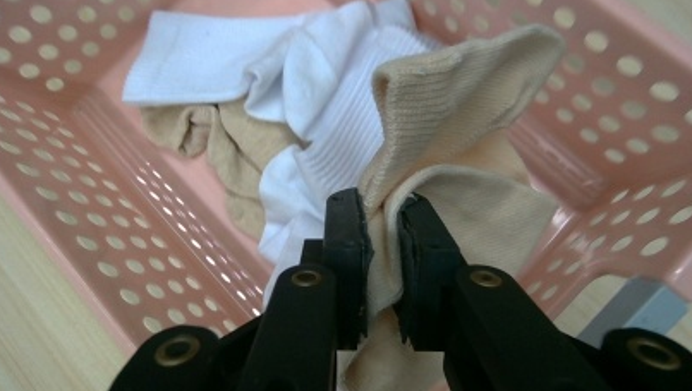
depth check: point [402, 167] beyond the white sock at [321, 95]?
No
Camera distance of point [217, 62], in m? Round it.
0.22 m
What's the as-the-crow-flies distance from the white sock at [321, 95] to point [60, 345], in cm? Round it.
21 cm
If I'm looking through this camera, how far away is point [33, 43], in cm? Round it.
20 cm
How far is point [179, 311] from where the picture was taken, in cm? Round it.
16 cm
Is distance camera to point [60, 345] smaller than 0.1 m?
No
